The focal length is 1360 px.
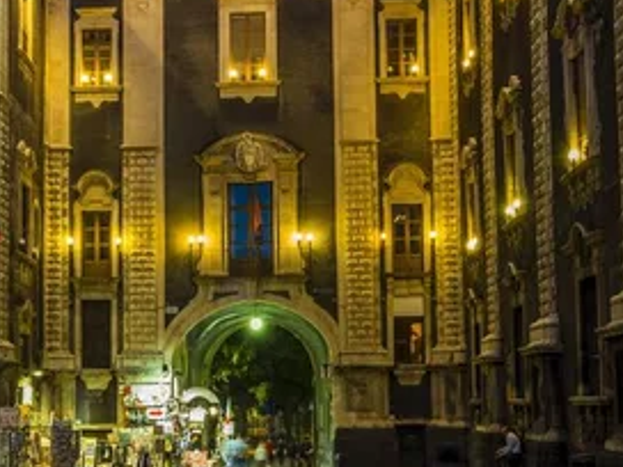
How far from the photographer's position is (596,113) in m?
22.2

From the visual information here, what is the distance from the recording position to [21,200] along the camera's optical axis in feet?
112

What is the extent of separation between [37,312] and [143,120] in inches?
242

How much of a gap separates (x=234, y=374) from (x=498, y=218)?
26.7m

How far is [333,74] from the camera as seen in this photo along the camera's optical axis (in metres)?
38.2

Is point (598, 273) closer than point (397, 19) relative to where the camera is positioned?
Yes

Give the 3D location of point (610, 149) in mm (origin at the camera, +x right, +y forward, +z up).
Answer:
(4607, 21478, 1289)

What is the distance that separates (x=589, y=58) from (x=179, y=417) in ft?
57.9

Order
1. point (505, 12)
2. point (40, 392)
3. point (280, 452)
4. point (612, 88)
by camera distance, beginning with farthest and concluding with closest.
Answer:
1. point (280, 452)
2. point (40, 392)
3. point (505, 12)
4. point (612, 88)

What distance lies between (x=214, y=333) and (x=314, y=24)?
1021cm

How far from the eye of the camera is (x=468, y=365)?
35.9 metres

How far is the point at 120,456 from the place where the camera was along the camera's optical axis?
34251 millimetres

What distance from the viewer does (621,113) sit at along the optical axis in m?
20.6

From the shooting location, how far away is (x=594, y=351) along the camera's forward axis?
22604 mm

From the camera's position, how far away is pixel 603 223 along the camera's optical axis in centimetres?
2178

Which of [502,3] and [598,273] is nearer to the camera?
[598,273]

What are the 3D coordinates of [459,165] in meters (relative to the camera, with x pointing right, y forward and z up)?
(3.95, 37.00, 1.81)

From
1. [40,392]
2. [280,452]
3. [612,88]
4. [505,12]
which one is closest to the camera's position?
[612,88]

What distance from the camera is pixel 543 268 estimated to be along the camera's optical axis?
2563 cm

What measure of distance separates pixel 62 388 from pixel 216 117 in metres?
8.65

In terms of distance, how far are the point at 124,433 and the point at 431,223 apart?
10213 millimetres

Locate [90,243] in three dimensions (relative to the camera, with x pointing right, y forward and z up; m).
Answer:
(-6.20, 37.83, -0.29)

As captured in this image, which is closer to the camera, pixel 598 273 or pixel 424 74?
pixel 598 273
